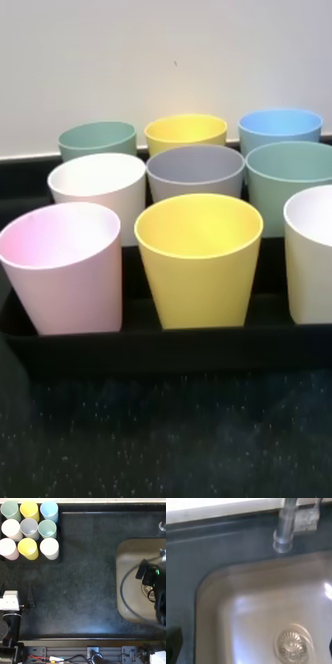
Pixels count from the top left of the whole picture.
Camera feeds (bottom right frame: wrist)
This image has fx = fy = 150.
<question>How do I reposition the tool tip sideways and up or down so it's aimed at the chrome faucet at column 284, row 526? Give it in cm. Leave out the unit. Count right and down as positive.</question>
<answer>5.6, -2.6</answer>
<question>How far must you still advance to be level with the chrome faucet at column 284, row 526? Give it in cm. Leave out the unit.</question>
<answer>28.2</answer>
